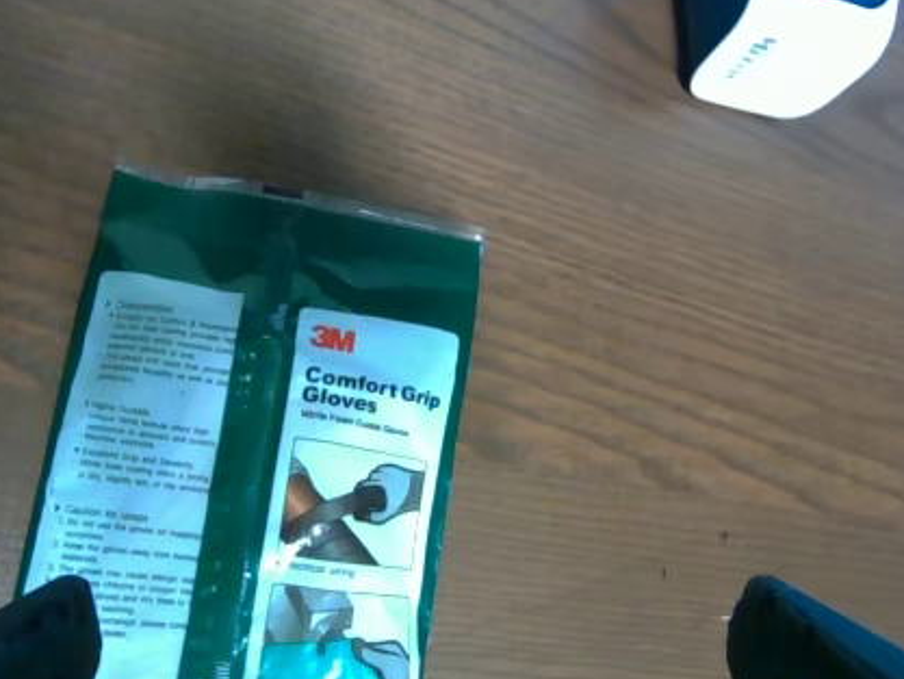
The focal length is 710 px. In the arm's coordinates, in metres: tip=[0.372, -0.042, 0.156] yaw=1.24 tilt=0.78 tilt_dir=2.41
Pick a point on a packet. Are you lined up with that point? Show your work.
Packet: at (246, 487)
Where the gripper would land if lowered vertically: (240, 572)
Gap right in the picture ≈ -0.001 m
Gap up in the picture ≈ 0.027 m
Picture right, in the arm's axes = (cos(yaw), sin(yaw)) = (cos(1.24), sin(1.24)) = (0.325, 0.946)
Picture up, in the arm's axes = (-sin(yaw), cos(yaw)) = (-0.946, 0.325)
Move = gap right × picture right + gap up × picture up = -0.001 × (0.325, 0.946) + 0.027 × (-0.946, 0.325) = (-0.026, 0.008) m
New position = tip + move = (0.372, -0.042) + (-0.026, 0.008) = (0.346, -0.034) m
Length of the move = √((-0.026)² + 0.008²) = 0.027 m
Lined up (within 0.02 m)? 0.027 ≥ 0.02, so no
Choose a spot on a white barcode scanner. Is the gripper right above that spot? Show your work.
White barcode scanner: at (781, 31)
Where the gripper would land if lowered vertically: (240, 572)
Gap right in the picture ≈ 0.227 m
Gap up in the picture ≈ 0.246 m
Picture right, in the arm's axes = (cos(yaw), sin(yaw)) = (cos(1.24), sin(1.24)) = (0.325, 0.946)
Picture up, in the arm's axes = (-sin(yaw), cos(yaw)) = (-0.946, 0.325)
Move = gap right × picture right + gap up × picture up = 0.227 × (0.325, 0.946) + 0.246 × (-0.946, 0.325) = (-0.159, 0.295) m
New position = tip + move = (0.372, -0.042) + (-0.159, 0.295) = (0.213, 0.253) m
Length of the move = √((-0.159)² + 0.295²) = 0.335 m
Lined up (within 0.02 m)? 0.335 ≥ 0.02, so no
